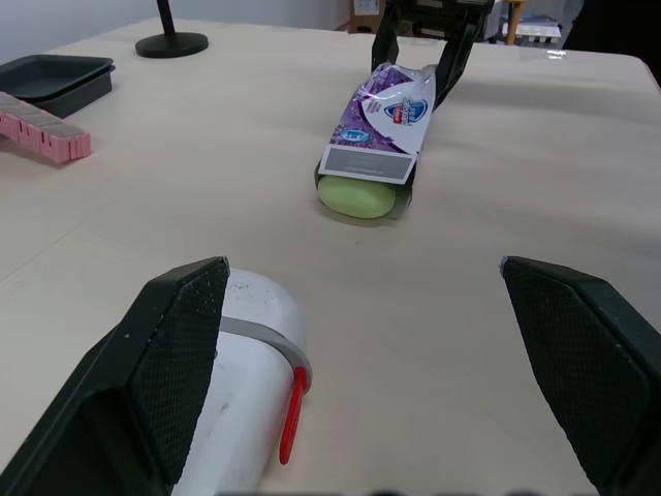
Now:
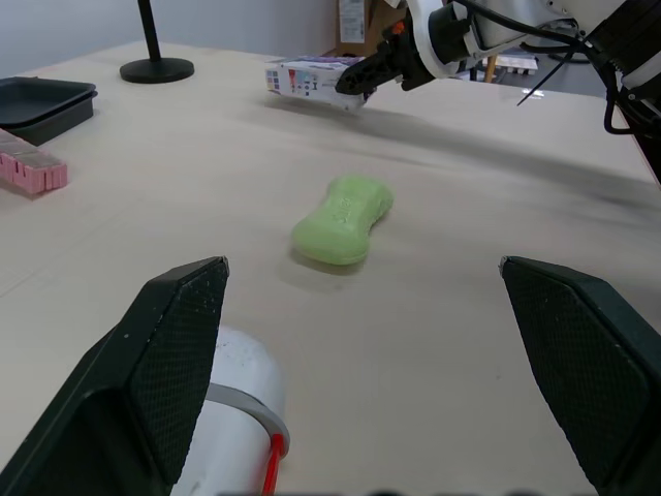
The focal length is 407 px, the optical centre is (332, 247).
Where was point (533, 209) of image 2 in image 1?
[555, 164]
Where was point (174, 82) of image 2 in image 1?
[189, 55]
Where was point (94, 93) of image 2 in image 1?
[112, 67]
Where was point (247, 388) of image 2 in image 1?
[270, 324]
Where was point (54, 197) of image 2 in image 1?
[78, 166]
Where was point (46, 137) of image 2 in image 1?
[69, 111]
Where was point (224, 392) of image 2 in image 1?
[247, 326]
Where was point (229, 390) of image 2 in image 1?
[252, 324]
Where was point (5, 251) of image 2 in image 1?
[36, 215]
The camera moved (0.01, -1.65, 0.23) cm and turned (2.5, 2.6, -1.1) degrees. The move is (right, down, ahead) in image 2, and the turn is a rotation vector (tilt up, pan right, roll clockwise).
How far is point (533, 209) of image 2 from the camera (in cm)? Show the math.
Same point in image 1: (555, 164)
Lens distortion: small
Corrected for the turn = (555, 164) rotated by (-2.5, -2.6, 1.1) degrees = (531, 188)
Shift in y = 188 − 209 = -21 px
Pixels from centre = 188 − 247 = -59 px
Depth = (focal length × move down − pixels from centre × move ahead) ÷ shift = (407 × (-1.65) − (-59) × 0.23) ÷ (-21) = (-671.55 − (-13.57)) ÷ (-21) = -657.98 ÷ (-21) = 31.3 cm
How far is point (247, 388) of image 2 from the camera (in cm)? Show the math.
Same point in image 1: (270, 324)
Lens distortion: small
Corrected for the turn = (270, 324) rotated by (-2.5, -2.6, 1.1) degrees = (249, 342)
Shift in y = 342 − 388 = -46 px
Pixels from centre = 342 − 247 = 95 px
Depth = (focal length × move down − pixels from centre × move ahead) ÷ shift = (407 × (-1.65) − 95 × 0.23) ÷ (-46) = (-671.55 − 21.85) ÷ (-46) = -693.4 ÷ (-46) = 15.1 cm
